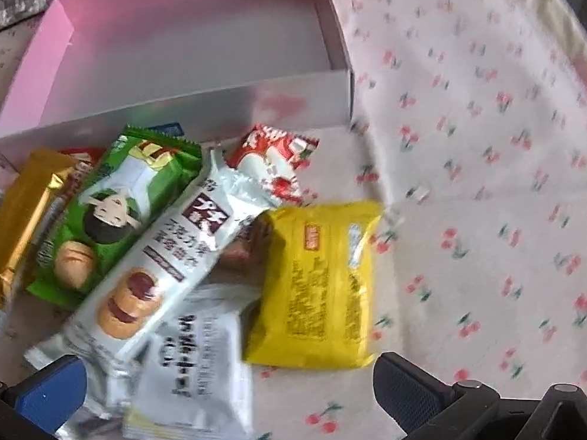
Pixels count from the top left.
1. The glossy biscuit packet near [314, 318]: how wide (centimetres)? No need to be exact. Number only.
5
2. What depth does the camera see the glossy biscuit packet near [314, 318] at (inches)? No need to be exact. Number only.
8
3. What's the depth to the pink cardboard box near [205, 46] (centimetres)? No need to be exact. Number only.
34
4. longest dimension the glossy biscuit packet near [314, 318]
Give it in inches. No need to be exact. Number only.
3
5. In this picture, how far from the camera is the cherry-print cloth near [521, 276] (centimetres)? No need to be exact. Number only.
20
